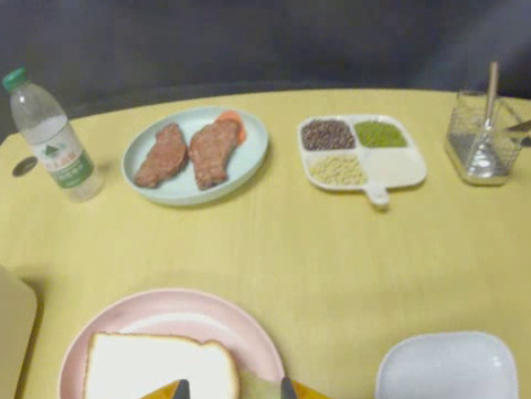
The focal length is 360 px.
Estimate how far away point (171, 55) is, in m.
0.657
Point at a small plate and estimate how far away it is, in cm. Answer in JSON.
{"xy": [177, 192], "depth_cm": 47.0}
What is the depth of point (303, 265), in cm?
37.9
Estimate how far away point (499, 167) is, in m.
0.387
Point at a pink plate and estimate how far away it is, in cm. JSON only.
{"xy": [172, 311], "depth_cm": 34.1}
